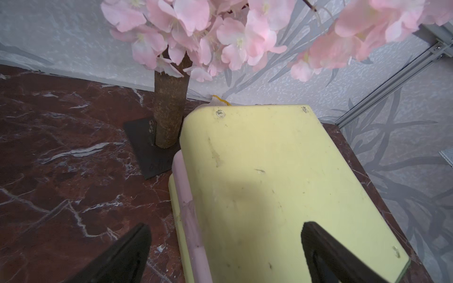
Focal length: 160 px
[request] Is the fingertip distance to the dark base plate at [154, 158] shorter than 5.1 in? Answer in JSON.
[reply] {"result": false}
